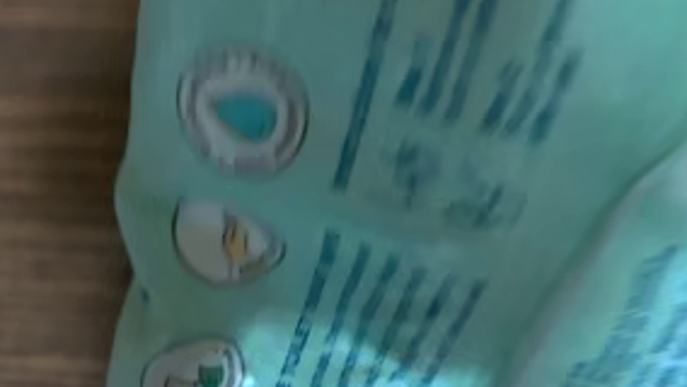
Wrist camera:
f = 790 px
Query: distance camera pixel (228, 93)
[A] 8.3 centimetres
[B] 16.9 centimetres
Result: [A]
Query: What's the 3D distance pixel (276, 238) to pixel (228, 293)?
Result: 0.9 centimetres.
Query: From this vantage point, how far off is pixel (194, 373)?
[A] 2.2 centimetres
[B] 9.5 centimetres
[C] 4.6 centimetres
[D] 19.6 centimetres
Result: [B]
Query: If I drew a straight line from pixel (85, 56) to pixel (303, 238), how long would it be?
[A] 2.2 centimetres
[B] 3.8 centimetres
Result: [B]
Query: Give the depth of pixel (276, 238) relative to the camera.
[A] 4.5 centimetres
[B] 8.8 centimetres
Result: [B]
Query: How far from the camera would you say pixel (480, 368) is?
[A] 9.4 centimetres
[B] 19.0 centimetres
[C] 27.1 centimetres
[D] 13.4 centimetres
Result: [A]
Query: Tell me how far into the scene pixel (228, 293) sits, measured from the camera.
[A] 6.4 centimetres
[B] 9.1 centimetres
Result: [B]
